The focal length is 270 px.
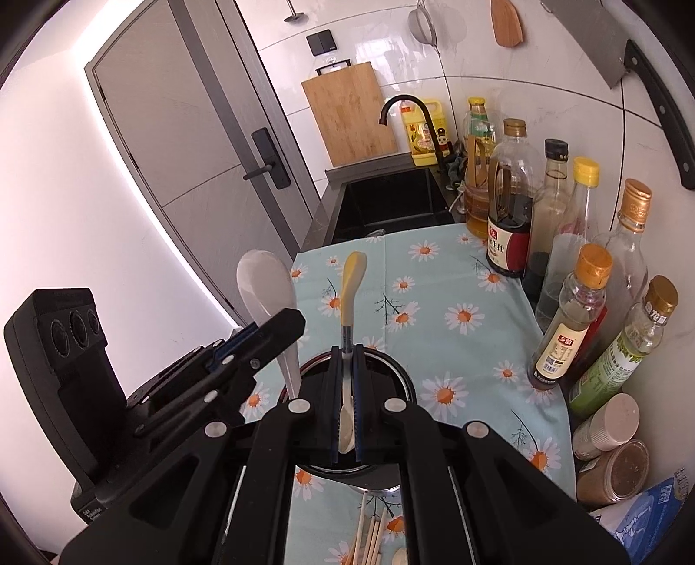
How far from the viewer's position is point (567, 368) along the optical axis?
0.221m

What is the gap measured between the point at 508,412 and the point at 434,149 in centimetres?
83.1

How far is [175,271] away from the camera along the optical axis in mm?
1365

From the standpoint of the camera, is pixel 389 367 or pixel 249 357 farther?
pixel 389 367

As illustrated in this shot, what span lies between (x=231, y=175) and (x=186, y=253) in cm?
61.9

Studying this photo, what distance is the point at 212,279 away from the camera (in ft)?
4.999

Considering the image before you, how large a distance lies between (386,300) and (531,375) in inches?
10.69

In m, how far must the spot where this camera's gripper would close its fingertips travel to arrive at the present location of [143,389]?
0.144

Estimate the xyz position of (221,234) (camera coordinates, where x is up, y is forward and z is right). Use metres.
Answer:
(0.288, 1.282, -0.650)

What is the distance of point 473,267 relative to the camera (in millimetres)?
447

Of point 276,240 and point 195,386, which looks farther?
point 276,240

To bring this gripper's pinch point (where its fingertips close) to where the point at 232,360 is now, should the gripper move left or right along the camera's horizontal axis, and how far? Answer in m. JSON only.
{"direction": "left", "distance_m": 0.054}

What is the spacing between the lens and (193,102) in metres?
0.786

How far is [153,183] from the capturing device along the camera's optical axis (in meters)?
1.060

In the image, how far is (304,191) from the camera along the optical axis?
1.082 m

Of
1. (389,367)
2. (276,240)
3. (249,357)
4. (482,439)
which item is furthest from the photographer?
(276,240)

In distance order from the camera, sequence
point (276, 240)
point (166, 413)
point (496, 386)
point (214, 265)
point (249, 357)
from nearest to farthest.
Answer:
point (166, 413), point (249, 357), point (496, 386), point (276, 240), point (214, 265)

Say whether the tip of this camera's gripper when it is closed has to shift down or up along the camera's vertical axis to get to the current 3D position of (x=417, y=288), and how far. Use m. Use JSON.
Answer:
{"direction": "up", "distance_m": 0.036}

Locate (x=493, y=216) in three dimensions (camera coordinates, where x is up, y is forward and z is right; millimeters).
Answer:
(115, 365, 236)

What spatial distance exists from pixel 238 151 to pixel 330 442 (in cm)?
117.9

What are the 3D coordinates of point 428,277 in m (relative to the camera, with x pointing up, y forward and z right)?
(0.021, 0.468, 0.153)

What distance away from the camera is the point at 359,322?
0.443 m

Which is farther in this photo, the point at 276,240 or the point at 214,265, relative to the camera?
the point at 214,265

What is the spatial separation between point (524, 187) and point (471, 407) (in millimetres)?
307

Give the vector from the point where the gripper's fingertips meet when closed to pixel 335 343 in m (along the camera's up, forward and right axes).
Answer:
(-0.053, 0.299, -0.016)

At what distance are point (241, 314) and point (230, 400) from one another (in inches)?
69.76

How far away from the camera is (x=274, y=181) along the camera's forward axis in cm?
104.7
